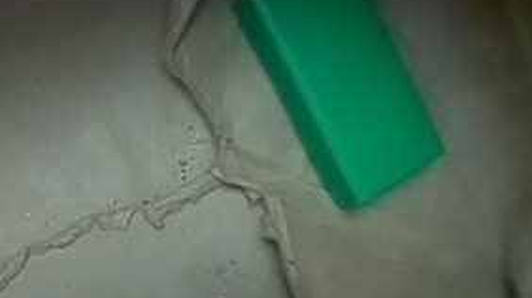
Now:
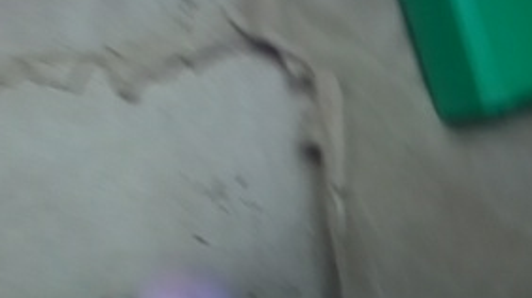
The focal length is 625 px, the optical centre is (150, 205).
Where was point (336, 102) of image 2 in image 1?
[278, 208]
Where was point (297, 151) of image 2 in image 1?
[261, 239]
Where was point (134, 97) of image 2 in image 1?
[161, 225]
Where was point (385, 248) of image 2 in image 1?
[320, 285]
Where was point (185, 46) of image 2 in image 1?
[188, 192]
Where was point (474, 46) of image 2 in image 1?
[346, 174]
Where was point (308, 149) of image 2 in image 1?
[268, 240]
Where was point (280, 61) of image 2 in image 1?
[243, 191]
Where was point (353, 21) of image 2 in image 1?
[278, 159]
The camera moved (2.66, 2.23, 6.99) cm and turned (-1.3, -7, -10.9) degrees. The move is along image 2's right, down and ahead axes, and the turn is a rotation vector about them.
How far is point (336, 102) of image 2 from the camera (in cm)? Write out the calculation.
In image 1: (278, 208)
Lens distortion: small
Corrected for the turn = (278, 208) rotated by (1.3, 7, 10.9) degrees = (358, 226)
Shift in y = 226 − 102 = 124 px
Pixels from centre = 226 − 205 = 21 px
Depth = (focal length × move down − pixels from centre × move ahead) ÷ shift = (625 × 2.23 − 21 × 6.99) ÷ 124 = (1393.75 − 146.79) ÷ 124 = 1246.96 ÷ 124 = 10.1 cm
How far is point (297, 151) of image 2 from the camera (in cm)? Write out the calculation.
In image 1: (261, 239)
Lens distortion: small
Corrected for the turn = (261, 239) rotated by (1.3, 7, 10.9) degrees = (334, 254)
Shift in y = 254 − 151 = 103 px
Pixels from centre = 254 − 205 = 49 px
Depth = (focal length × move down − pixels from centre × move ahead) ÷ shift = (625 × 2.23 − 49 × 6.99) ÷ 103 = (1393.75 − 342.51) ÷ 103 = 1051.24 ÷ 103 = 10.2 cm
